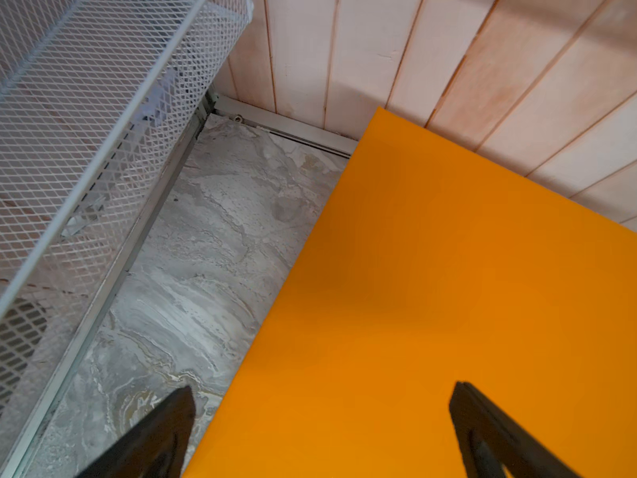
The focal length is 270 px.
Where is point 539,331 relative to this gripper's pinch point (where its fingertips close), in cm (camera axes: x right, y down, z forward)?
(14.5, 0.6, 8.0)

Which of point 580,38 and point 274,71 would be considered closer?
point 580,38

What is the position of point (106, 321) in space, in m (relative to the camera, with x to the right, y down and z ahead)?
(-0.206, 0.075, 0.263)

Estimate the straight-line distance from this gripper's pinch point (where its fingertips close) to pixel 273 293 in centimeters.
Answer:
18.8

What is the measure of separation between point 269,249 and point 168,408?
0.21 metres

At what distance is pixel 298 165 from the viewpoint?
1.052 ft

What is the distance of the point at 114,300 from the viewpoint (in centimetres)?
26.9

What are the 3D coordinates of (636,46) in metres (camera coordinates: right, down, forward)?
(0.215, -0.122, 0.179)

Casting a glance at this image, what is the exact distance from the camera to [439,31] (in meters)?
0.21

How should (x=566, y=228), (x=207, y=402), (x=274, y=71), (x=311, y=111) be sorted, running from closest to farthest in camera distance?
(x=566, y=228)
(x=207, y=402)
(x=274, y=71)
(x=311, y=111)

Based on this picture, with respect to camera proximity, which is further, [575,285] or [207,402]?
[207,402]

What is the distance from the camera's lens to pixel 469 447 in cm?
8.2

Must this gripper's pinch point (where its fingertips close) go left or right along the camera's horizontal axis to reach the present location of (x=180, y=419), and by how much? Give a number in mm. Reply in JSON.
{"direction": "left", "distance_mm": 46}

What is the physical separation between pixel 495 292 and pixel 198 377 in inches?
10.21

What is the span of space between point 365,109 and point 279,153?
0.11 meters

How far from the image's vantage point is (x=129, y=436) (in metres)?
0.07

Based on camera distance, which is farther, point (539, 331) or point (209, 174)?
point (209, 174)

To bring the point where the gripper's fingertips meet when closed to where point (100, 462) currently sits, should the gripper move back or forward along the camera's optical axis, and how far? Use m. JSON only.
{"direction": "back", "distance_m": 0.031}

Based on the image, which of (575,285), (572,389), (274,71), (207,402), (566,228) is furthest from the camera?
(274,71)

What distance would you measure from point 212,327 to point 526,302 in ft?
0.87

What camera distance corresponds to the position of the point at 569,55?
195mm

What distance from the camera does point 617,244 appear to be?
0.21m

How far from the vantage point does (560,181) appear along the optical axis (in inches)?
11.73

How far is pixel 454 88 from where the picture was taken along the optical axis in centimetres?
24.4

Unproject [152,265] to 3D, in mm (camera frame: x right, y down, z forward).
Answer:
(-171, 26, 280)

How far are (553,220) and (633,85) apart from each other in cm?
10.6

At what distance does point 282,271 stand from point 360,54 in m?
0.20
